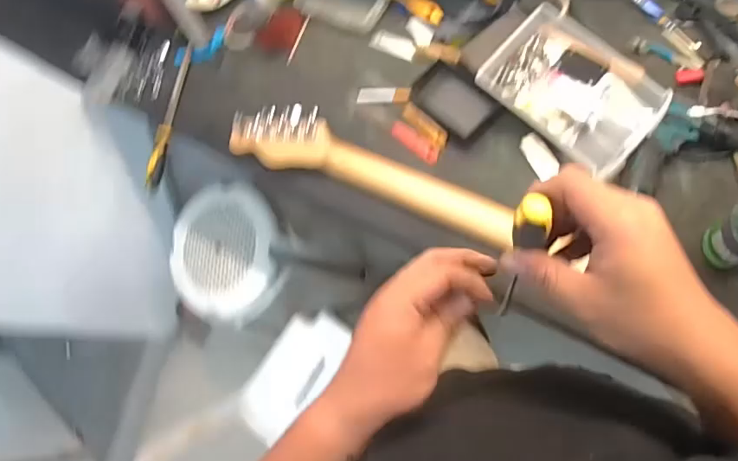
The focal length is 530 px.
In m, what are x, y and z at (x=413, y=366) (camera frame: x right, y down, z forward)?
(0.030, 0.095, 0.363)

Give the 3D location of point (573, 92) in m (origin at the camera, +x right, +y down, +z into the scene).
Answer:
(0.266, -0.189, 0.654)

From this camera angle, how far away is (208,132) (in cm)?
128.2

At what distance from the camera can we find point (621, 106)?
0.636 m

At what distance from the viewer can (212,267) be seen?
3.975ft

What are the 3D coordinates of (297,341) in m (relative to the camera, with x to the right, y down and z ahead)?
(-0.163, 0.247, 1.172)

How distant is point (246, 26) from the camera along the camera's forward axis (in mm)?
898

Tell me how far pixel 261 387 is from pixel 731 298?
37.63 inches

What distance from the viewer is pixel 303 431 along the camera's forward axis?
0.366 m

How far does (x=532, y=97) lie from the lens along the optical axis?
673 millimetres

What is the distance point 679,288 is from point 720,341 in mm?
46

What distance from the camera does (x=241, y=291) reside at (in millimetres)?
1182

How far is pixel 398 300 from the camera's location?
0.380m

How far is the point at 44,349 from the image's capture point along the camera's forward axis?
1804mm

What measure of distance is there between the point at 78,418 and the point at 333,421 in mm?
1741
